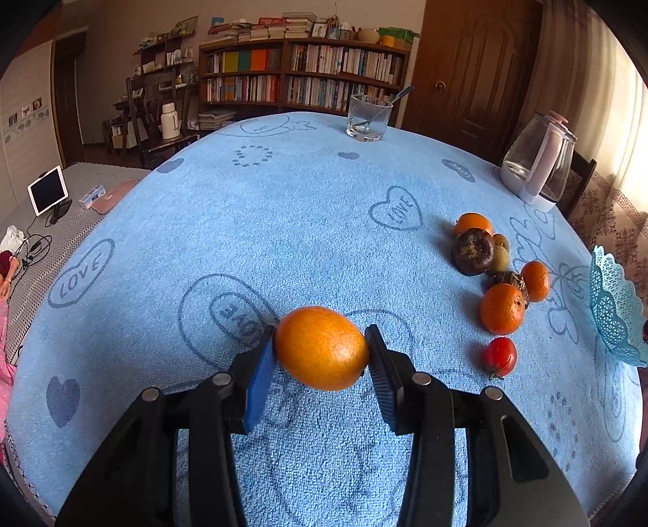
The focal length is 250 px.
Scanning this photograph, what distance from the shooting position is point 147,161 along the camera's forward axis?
4.275 ft

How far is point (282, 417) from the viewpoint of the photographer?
108 millimetres

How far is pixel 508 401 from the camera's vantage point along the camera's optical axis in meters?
0.054

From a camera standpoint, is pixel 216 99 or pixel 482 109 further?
pixel 216 99

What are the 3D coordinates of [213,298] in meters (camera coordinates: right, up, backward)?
(-0.069, -0.020, -0.148)

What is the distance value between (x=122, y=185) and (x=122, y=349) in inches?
48.12

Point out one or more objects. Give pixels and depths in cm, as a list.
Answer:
- tumbler [369,118]: 36.6 cm

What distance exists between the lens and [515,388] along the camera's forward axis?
0.408 feet

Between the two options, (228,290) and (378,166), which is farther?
(378,166)

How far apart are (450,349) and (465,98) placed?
6.190 ft

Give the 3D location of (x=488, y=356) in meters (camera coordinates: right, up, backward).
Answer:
(0.110, -0.059, -0.130)

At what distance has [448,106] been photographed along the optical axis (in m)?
1.323

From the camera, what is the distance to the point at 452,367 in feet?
0.448

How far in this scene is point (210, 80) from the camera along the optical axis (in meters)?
1.514

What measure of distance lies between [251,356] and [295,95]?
188.3 centimetres

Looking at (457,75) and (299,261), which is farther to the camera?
(457,75)

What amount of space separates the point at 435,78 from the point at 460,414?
75.80 inches

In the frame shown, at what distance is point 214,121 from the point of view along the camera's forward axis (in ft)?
5.405
